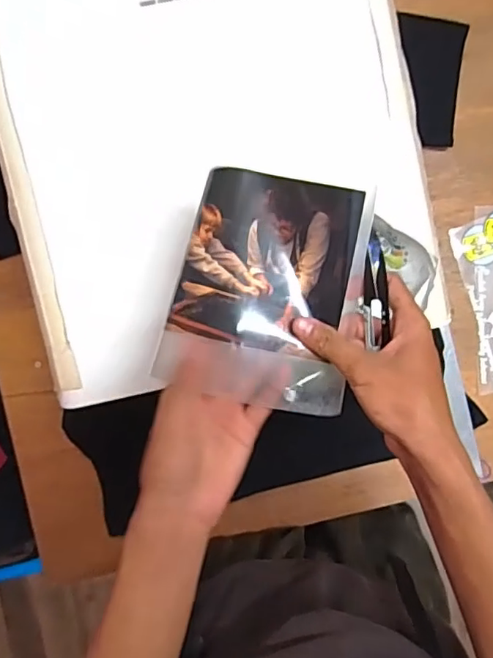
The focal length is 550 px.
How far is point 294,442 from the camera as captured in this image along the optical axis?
0.75m

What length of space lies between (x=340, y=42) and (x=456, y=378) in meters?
0.42

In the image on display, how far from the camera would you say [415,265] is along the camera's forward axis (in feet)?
1.68

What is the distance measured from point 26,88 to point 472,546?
0.54 m

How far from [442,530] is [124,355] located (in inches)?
13.35

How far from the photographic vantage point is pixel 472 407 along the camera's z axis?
0.71 metres

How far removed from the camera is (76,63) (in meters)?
0.54

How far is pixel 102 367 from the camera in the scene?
553 millimetres

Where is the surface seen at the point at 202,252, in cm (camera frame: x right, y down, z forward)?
(-3.3, -5.8, 41.9)

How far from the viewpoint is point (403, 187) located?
0.54 metres

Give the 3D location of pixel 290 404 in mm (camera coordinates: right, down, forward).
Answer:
(34, 59, 425)

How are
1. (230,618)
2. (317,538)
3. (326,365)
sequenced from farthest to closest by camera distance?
(317,538) → (230,618) → (326,365)

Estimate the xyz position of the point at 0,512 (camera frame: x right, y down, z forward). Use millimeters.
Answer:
(-402, 301, 933)

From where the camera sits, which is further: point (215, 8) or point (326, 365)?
point (215, 8)

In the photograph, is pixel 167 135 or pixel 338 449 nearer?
pixel 167 135

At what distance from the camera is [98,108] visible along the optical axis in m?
0.55

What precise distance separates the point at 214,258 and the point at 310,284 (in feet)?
0.24

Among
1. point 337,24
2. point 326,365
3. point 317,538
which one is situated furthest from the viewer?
point 317,538

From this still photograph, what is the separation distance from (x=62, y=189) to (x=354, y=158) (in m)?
0.29

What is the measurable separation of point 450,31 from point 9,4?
50.4cm

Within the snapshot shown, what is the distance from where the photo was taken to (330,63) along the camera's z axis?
0.54 metres

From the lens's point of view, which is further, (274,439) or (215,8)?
(274,439)

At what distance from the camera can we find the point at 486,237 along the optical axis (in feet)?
2.33
